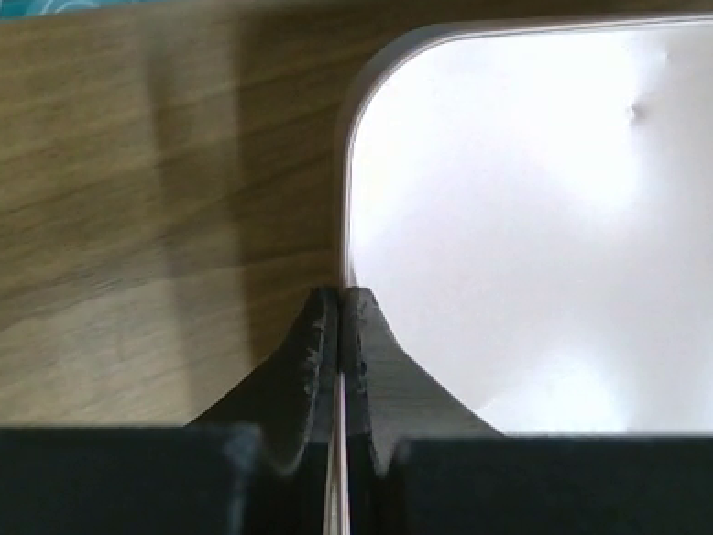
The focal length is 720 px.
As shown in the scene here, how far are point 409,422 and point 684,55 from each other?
0.357 feet

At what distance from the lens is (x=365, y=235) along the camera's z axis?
0.141 metres

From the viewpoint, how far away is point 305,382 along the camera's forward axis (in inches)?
3.72

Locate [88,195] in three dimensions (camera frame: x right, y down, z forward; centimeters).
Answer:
(-5.9, -1.6, 15.6)

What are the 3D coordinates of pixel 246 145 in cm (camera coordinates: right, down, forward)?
(-2.6, -2.9, 16.9)

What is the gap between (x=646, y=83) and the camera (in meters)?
0.146

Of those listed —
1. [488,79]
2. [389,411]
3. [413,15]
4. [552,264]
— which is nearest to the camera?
[389,411]

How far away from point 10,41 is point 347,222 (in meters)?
0.076

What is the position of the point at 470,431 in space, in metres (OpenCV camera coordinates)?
(0.012, 0.018, 0.080)

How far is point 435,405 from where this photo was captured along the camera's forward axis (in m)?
0.087

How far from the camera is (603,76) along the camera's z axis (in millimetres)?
143

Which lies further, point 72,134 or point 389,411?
point 72,134

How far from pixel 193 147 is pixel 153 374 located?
0.058 meters

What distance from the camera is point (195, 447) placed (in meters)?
0.034

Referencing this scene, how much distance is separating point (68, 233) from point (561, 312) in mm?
112

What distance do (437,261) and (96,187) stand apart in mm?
76

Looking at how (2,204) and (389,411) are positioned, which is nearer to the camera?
(389,411)

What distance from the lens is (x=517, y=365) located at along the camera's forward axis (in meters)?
0.167

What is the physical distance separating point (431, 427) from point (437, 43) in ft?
0.254

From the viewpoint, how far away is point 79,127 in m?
0.150

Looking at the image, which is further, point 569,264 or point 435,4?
point 435,4

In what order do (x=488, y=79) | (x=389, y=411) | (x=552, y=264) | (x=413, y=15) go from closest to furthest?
(x=389, y=411)
(x=488, y=79)
(x=552, y=264)
(x=413, y=15)

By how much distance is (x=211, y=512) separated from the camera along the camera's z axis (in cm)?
3.3
